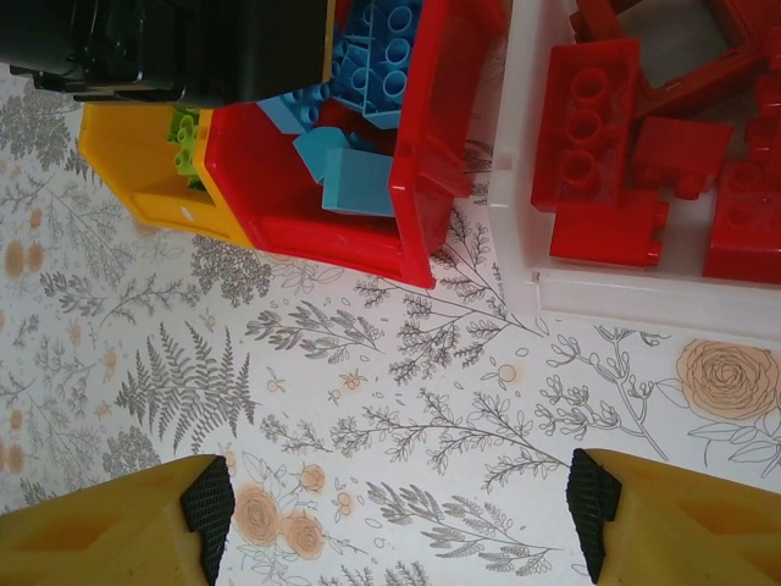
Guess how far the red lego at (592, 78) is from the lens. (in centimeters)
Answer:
Somewhere near 18.4 centimeters.
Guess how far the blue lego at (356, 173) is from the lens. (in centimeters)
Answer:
Somewhere near 24.3 centimeters.
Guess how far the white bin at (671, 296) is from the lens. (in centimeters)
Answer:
Somewhere near 18.0 centimeters.
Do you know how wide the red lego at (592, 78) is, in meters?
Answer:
0.032 meters or so.
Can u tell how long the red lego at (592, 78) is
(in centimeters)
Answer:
It's about 6.1 centimeters long.
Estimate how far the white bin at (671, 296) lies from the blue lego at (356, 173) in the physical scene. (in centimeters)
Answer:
Around 15.3 centimeters, point to point.
